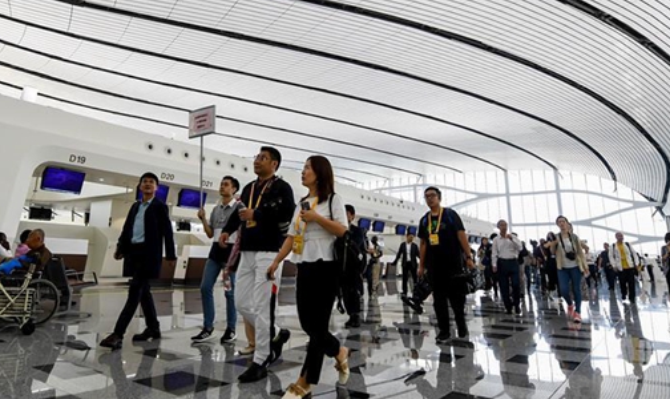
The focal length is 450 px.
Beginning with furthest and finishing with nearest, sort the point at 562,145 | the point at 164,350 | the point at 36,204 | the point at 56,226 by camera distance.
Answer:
the point at 562,145 > the point at 36,204 > the point at 56,226 > the point at 164,350

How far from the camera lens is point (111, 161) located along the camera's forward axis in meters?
11.2

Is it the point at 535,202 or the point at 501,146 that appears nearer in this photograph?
the point at 501,146

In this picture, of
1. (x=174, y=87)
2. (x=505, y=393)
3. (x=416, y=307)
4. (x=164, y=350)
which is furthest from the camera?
(x=174, y=87)

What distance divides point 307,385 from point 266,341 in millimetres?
567

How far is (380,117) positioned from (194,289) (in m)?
20.4

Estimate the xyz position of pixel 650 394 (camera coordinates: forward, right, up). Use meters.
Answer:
(2.56, 1.86, -1.14)

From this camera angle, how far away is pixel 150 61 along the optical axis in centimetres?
2130

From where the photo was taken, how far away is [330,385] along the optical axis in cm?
287

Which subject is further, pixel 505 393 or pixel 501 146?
pixel 501 146

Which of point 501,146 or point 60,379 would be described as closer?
point 60,379

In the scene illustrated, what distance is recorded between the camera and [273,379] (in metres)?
3.01

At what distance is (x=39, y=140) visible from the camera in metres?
9.77

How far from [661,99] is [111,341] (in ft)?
83.0

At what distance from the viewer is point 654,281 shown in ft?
58.8

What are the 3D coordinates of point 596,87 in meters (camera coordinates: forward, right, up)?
(20.92, 12.75, 5.48)

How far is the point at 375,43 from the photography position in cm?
1851

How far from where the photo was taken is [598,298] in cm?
1032

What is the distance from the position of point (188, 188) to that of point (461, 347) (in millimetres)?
11007

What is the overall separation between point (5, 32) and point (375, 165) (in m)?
31.8

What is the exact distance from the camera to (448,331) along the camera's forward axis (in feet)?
14.9

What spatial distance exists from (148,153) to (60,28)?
984 centimetres

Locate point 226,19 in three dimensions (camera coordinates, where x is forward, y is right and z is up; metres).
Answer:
(16.89, -4.05, 6.80)
